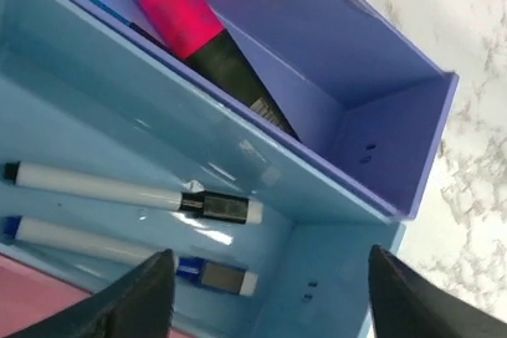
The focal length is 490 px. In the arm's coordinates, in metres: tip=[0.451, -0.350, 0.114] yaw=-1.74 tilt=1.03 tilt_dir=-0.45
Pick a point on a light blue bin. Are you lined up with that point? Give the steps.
Light blue bin: pixel (37, 83)
Spot straight below the gripper: (192, 255)
Offset right in the picture ~ -0.068 m
Offset up in the picture ~ 0.072 m
Picture right, in the arm's axes = (cos(yaw), sin(yaw)) = (cos(-1.74), sin(-1.74)) = (-0.168, -0.986)
Picture up, in the arm's axes = (-sin(yaw), cos(yaw)) = (0.986, -0.168)
Move = offset right * picture right + offset up * picture up = -0.068 * (-0.168, -0.986) + 0.072 * (0.986, -0.168) = (0.082, 0.055) m
Goal = tip + move = (0.451, -0.350) + (0.082, 0.055) = (0.533, -0.295) m
Distance to move = sqrt(0.082**2 + 0.055**2) = 0.099 m
Lined up (within 0.02 m)? 0.099 >= 0.02, so no
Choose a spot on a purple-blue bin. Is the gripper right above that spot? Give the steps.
Purple-blue bin: pixel (363, 98)
Spot straight below the gripper: (192, 255)
Offset right in the picture ~ 0.091 m
Offset up in the picture ~ 0.084 m
Picture right, in the arm's axes = (cos(yaw), sin(yaw)) = (cos(-1.74), sin(-1.74)) = (-0.168, -0.986)
Picture up, in the arm's axes = (-sin(yaw), cos(yaw)) = (0.986, -0.168)
Move = offset right * picture right + offset up * picture up = 0.091 * (-0.168, -0.986) + 0.084 * (0.986, -0.168) = (0.068, -0.104) m
Goal = tip + move = (0.451, -0.350) + (0.068, -0.104) = (0.519, -0.454) m
Distance to move = sqrt(0.068**2 + (-0.104)**2) = 0.124 m
Lined up (within 0.02 m)? 0.124 >= 0.02, so no
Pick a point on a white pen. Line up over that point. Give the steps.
White pen: pixel (206, 204)
Spot straight below the gripper: (192, 255)
Offset right in the picture ~ 0.004 m
Offset up in the picture ~ 0.023 m
Picture right, in the arm's axes = (cos(yaw), sin(yaw)) = (cos(-1.74), sin(-1.74)) = (-0.168, -0.986)
Picture up, in the arm's axes = (-sin(yaw), cos(yaw)) = (0.986, -0.168)
Move = offset right * picture right + offset up * picture up = 0.004 * (-0.168, -0.986) + 0.023 * (0.986, -0.168) = (0.022, -0.008) m
Goal = tip + move = (0.451, -0.350) + (0.022, -0.008) = (0.473, -0.358) m
Distance to move = sqrt(0.022**2 + (-0.008)**2) = 0.023 m
Lined up to begin with (within 0.02 m)? 0.023 >= 0.02, so no
